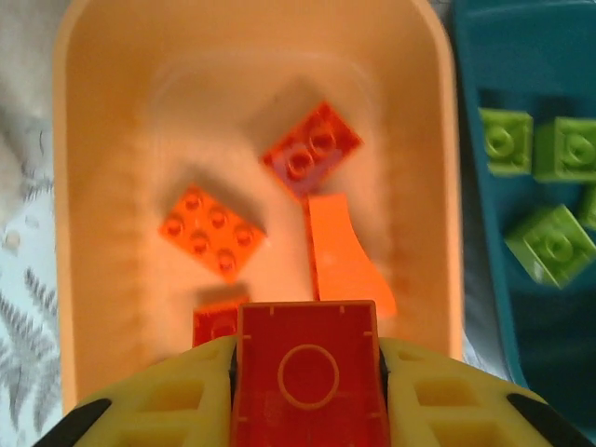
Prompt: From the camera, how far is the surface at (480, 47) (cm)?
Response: About 21.7 centimetres

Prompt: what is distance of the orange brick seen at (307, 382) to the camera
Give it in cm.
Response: About 7.3 centimetres

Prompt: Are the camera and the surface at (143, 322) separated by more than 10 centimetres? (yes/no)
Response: Yes

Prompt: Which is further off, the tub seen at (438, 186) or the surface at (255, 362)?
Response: The tub seen at (438, 186)

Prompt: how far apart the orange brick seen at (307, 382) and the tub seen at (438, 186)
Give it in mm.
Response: About 116 millimetres

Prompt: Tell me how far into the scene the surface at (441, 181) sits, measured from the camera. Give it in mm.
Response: About 158 millimetres

